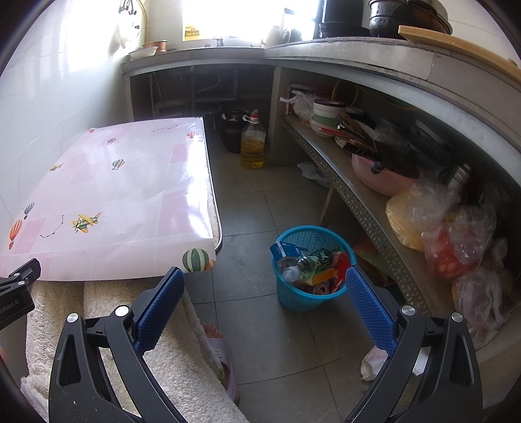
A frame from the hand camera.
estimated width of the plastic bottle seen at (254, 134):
5.8 inches
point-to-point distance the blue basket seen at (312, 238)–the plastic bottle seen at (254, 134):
30.2 inches
